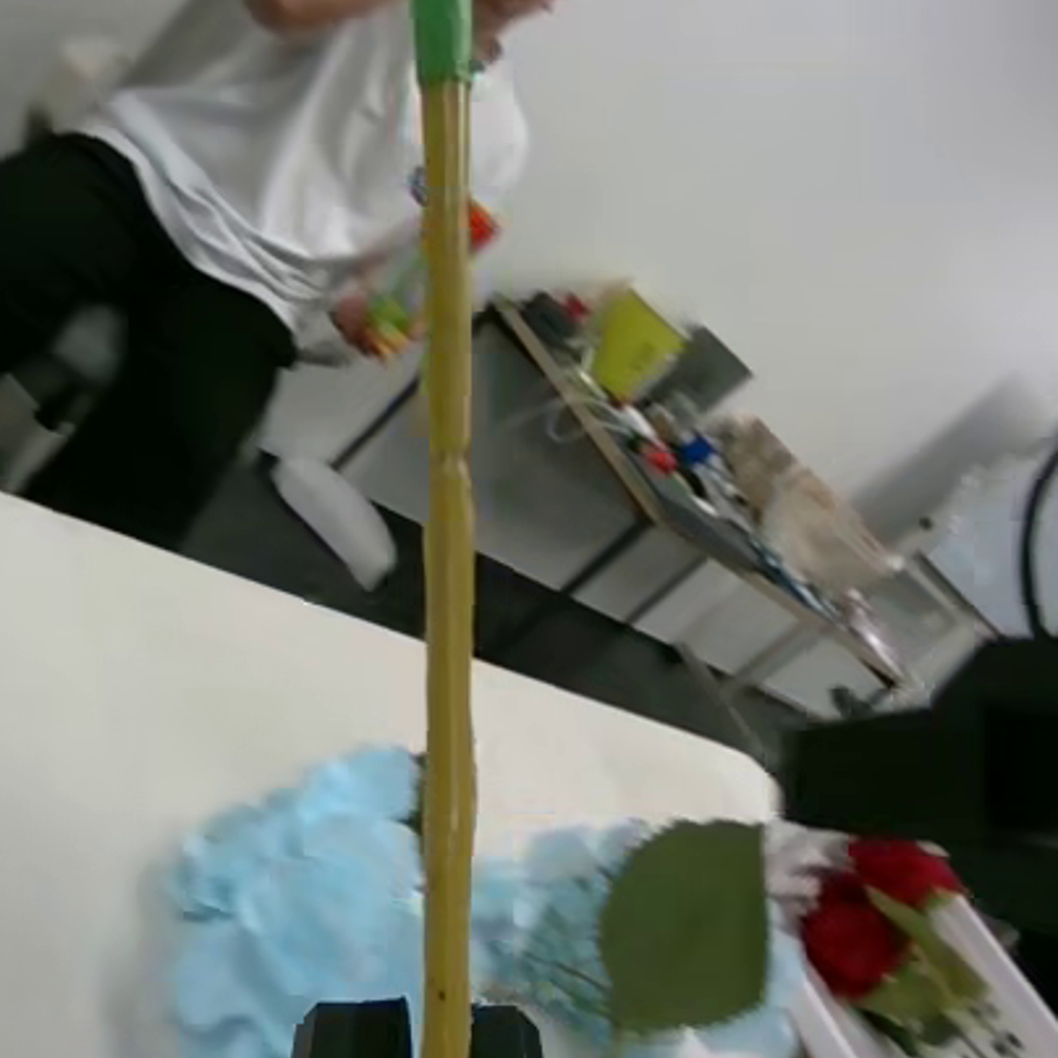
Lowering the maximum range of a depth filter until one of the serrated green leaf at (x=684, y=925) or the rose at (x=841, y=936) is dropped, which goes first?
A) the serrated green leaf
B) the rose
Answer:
B
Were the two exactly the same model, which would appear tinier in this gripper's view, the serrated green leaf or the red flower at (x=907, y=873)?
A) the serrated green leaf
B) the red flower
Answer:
B
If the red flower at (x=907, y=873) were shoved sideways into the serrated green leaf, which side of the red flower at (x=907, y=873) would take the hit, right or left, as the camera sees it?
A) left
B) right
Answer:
A
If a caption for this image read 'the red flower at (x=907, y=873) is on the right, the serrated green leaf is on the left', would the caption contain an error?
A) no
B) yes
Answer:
A
